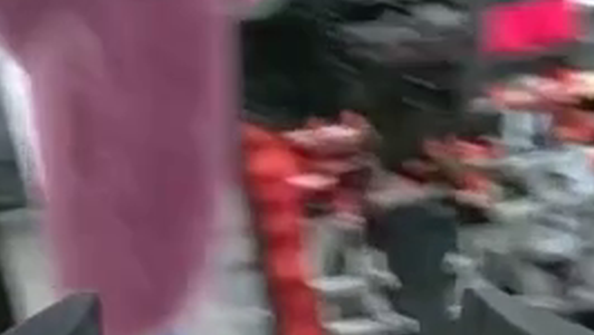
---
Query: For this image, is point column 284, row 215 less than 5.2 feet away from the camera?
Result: No.
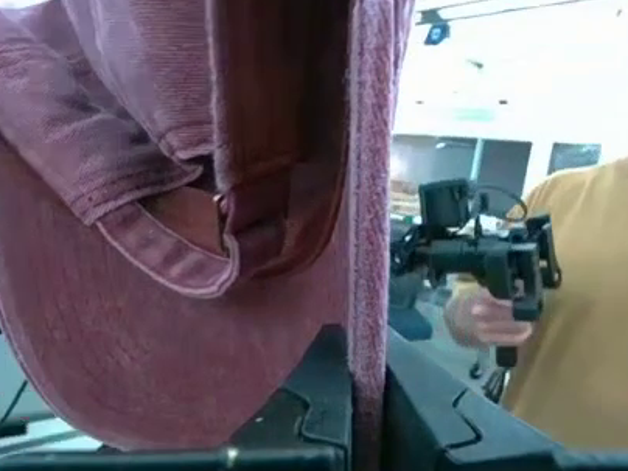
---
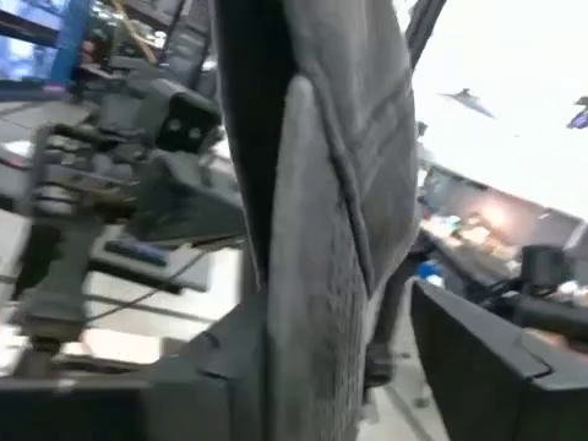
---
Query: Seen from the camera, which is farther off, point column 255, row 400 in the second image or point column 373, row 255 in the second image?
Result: point column 255, row 400 in the second image
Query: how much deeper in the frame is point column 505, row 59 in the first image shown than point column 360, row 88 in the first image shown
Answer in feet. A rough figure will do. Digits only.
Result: 6
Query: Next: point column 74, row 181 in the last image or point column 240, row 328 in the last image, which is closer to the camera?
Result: point column 240, row 328 in the last image
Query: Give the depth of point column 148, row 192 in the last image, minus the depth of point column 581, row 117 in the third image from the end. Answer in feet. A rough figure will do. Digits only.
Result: -7
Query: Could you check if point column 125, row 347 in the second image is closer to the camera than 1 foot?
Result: Yes.
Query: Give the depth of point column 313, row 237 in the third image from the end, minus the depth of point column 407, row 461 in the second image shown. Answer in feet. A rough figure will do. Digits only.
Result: 8
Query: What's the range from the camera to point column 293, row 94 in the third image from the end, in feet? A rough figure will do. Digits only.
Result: 1
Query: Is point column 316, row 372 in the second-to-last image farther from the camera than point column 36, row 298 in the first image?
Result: No.
